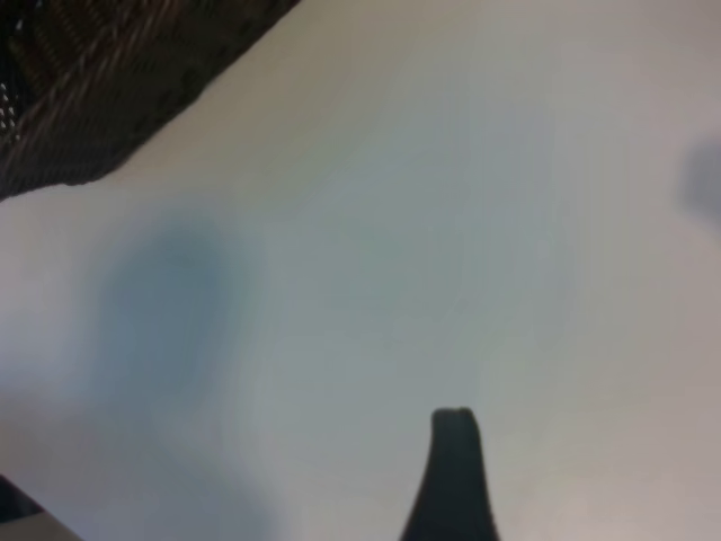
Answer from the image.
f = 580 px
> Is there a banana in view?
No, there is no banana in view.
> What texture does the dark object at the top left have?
A woven, mesh-like texture
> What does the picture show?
A close, slightly blurry view of a pale surface with soft shadows, a dark object in the top left corner and a dark gripper finger at the bottom.
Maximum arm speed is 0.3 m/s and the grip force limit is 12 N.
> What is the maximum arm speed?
The maximum arm speed is 0.3 m/s.
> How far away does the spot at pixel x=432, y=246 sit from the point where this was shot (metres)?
0.320 m
